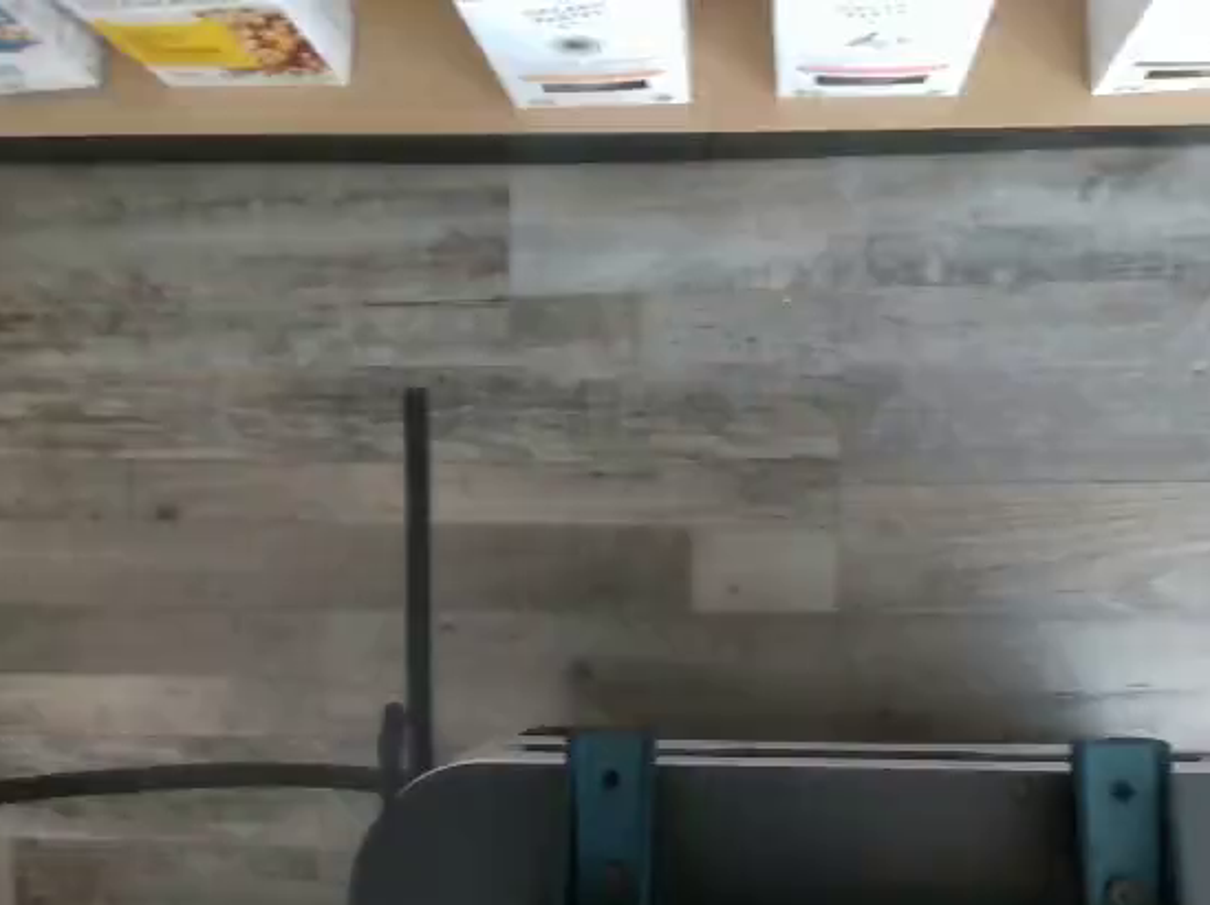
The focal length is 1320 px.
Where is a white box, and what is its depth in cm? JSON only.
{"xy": [558, 53], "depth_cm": 81.2}
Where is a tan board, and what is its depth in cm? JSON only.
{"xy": [422, 78], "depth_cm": 92.7}
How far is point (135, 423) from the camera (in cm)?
102.7
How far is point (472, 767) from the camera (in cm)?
66.1
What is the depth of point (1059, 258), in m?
0.946
